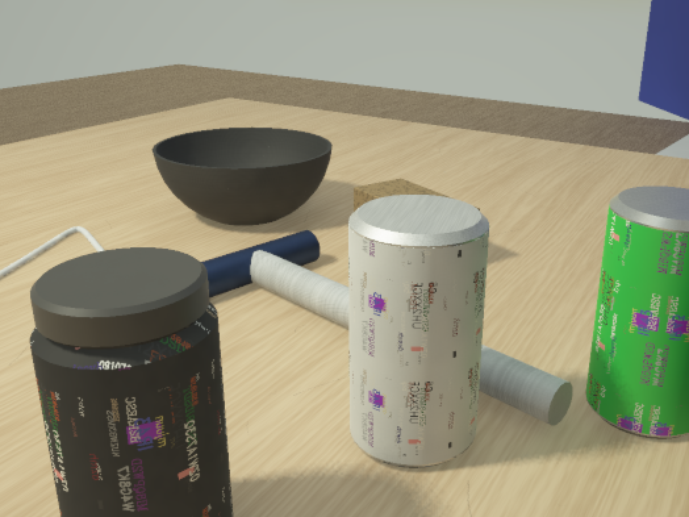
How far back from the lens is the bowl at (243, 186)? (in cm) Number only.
63.1

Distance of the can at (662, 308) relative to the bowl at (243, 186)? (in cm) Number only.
38.3

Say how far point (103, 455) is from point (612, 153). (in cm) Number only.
83.6

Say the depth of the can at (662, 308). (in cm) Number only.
34.3

